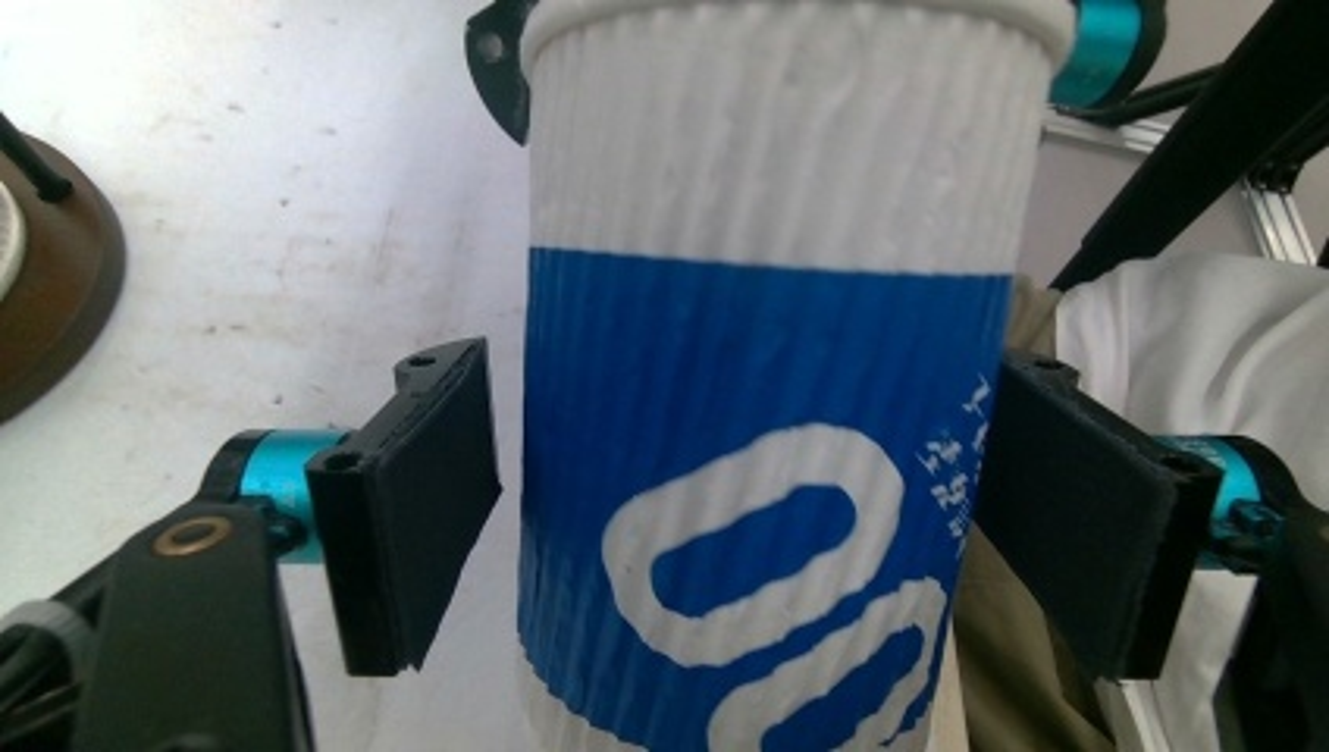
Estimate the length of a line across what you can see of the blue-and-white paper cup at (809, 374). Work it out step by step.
Real span: about 4.8 cm
Edge pixels: (529, 373), (993, 376)
Span in pixels = sqrt((993 - 529)^2 + (376 - 373)^2) = 464 px
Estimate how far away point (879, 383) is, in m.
0.061
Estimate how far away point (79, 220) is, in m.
0.191
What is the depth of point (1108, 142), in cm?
114.8
